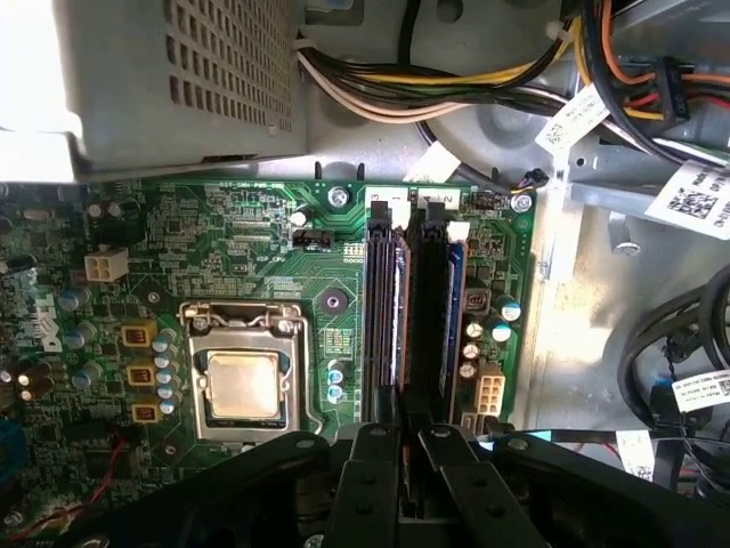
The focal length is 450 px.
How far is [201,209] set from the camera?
17.8cm

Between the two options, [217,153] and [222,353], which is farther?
[222,353]

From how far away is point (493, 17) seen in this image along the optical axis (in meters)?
0.17

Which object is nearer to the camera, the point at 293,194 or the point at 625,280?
the point at 293,194

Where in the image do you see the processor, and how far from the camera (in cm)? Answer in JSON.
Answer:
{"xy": [244, 383], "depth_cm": 19.3}

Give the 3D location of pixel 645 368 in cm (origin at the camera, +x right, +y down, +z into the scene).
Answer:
(13.6, 4.4, 21.7)

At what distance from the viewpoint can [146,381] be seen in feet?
0.63

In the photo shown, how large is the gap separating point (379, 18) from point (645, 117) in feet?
0.33

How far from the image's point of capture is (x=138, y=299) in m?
0.19

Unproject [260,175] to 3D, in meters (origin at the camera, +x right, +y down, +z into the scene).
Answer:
(-0.042, -0.041, 0.179)

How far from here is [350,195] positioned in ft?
0.58

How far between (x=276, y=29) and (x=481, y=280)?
0.394ft

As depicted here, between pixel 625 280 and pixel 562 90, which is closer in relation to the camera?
pixel 562 90

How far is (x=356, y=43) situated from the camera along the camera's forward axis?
169mm

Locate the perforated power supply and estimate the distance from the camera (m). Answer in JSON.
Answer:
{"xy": [171, 80], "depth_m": 0.051}

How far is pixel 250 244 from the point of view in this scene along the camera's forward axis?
182 mm

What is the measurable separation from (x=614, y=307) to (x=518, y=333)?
52 millimetres

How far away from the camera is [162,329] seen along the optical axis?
191 millimetres

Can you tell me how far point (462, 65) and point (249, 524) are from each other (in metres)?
0.17
